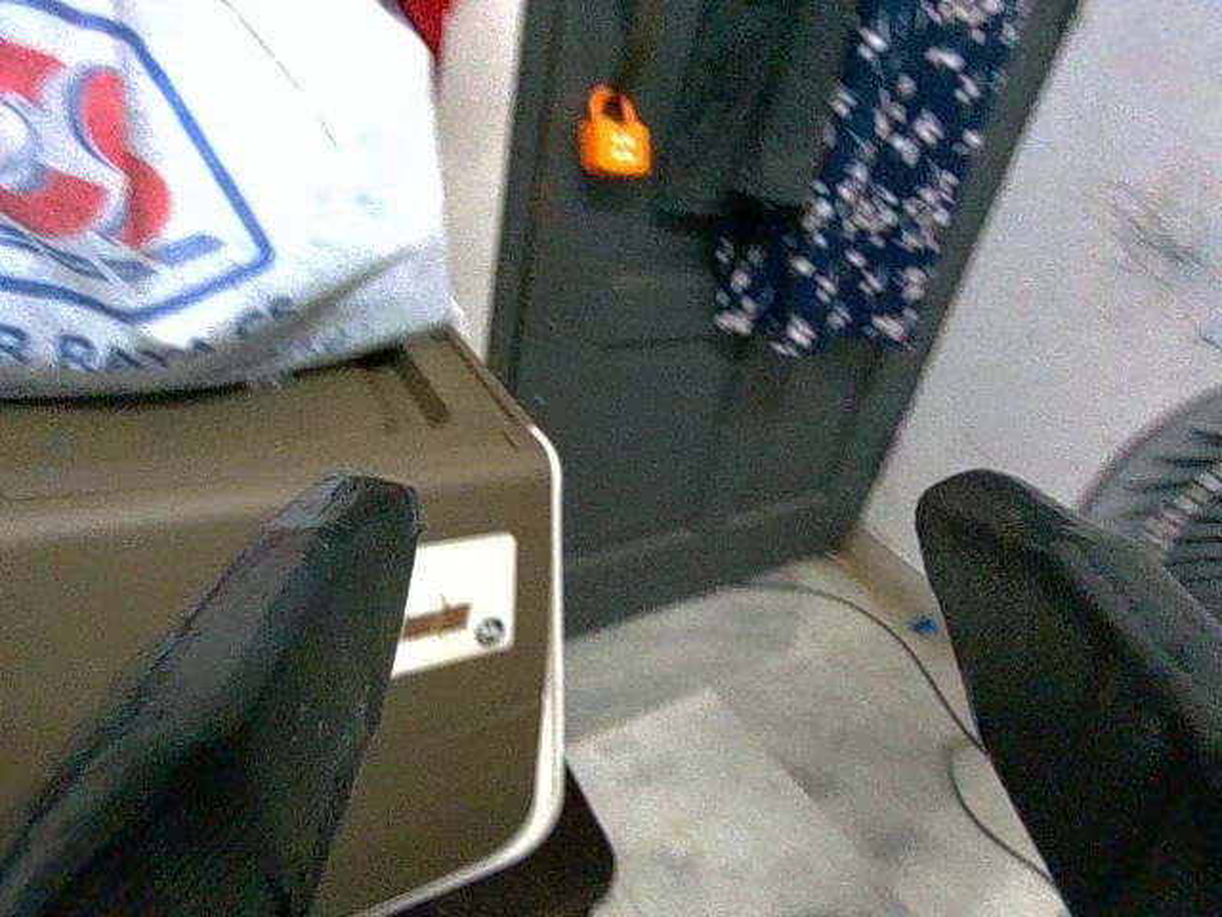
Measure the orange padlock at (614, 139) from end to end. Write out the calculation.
Physical size ~ 7.8 cm
Endpoints: (614, 90), (614, 176)
Apparent size = 176 - 90 = 86 px
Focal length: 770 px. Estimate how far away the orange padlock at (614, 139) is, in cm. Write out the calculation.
Depth = focal length * physical size / apparent size = 770 * 7.8 / 86 = 69.8 cm
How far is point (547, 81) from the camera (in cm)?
69.4
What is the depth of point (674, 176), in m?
0.81
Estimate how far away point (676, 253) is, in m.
0.88
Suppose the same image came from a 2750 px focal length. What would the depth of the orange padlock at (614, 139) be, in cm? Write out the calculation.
Depth = focal length * physical size / apparent size = 2750 * 7.8 / 86 = 249.4 cm
